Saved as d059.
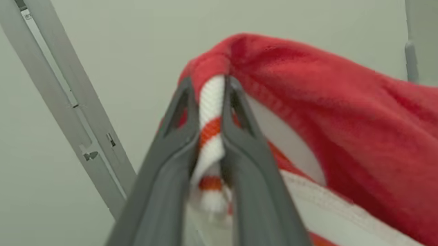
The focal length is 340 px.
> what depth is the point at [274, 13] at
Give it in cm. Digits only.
72.9
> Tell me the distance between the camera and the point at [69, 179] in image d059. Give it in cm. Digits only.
59.4
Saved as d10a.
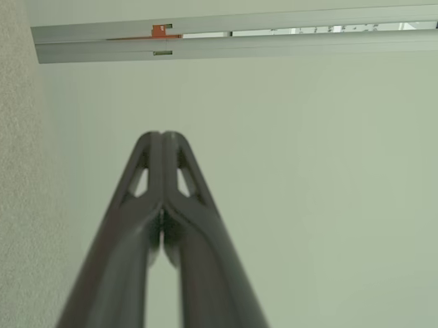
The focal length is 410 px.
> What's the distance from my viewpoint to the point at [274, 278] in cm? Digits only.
106.7
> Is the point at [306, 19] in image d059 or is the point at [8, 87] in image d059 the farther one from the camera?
point at [306, 19] in image d059
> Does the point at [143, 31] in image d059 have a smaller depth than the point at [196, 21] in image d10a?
yes
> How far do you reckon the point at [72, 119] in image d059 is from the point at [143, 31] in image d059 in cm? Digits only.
19.9
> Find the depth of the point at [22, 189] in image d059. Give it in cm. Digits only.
55.5
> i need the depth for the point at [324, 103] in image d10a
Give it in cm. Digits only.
80.3
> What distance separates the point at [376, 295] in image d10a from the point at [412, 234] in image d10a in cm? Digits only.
20.9
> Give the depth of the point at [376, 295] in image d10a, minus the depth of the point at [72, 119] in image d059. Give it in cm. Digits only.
55.9
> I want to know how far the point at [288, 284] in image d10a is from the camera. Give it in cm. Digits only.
108.3
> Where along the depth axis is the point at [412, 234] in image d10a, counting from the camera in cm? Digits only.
101.2
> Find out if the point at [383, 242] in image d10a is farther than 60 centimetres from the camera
yes
